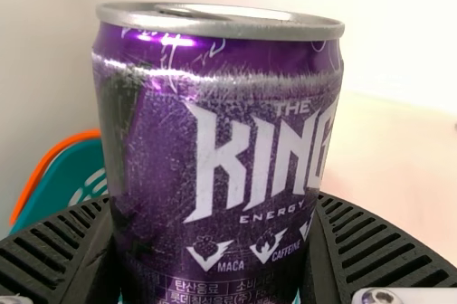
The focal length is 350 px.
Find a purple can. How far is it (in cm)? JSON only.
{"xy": [217, 95], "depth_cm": 6.3}
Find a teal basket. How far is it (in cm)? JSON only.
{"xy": [75, 178], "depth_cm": 37.2}
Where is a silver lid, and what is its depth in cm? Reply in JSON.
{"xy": [308, 31], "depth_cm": 6.4}
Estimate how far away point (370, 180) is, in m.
0.40
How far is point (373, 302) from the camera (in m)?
0.07
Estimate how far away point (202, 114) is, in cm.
6.5
